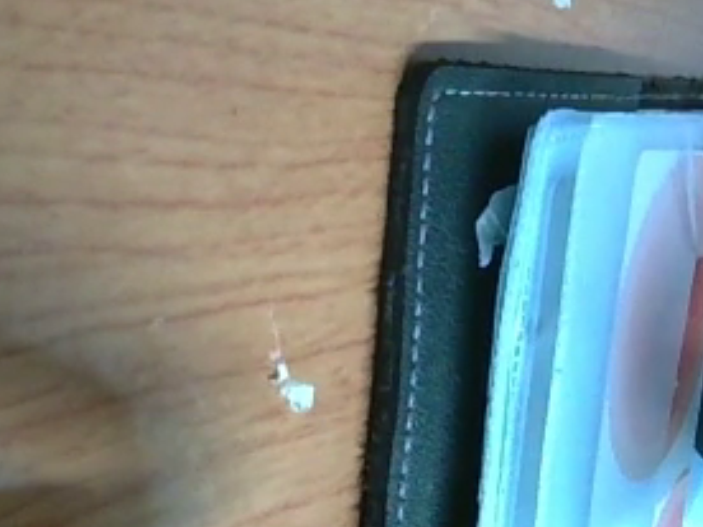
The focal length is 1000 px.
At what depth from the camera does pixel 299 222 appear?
4.26 inches

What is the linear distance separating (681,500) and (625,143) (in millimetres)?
81

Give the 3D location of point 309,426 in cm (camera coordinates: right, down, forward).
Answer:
(-0.5, 1.9, 11.7)

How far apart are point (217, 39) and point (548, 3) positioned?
2.68 inches

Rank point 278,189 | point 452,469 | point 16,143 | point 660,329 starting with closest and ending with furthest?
1. point 16,143
2. point 278,189
3. point 452,469
4. point 660,329

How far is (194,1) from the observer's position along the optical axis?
90 mm

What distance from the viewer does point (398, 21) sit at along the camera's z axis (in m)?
0.12

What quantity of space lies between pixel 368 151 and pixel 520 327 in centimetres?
3.3

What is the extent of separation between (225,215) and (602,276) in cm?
6.7

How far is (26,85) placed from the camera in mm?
77

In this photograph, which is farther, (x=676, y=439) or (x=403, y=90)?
(x=676, y=439)

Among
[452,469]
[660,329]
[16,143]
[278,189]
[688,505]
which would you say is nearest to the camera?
[16,143]

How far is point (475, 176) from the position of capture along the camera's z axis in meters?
0.13

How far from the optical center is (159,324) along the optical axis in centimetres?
9.4

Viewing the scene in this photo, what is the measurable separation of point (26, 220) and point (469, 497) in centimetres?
8.1

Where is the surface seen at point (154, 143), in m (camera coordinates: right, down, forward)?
(-0.018, -0.011, 0.089)

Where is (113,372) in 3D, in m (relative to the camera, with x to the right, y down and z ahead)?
(-0.022, 0.010, 0.090)

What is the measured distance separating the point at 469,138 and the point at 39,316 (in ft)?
0.20

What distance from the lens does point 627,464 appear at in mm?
166

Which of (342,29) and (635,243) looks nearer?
(342,29)

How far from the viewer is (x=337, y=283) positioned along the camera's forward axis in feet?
0.38

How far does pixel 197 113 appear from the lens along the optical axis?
0.09 metres

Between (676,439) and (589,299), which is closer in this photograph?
(589,299)
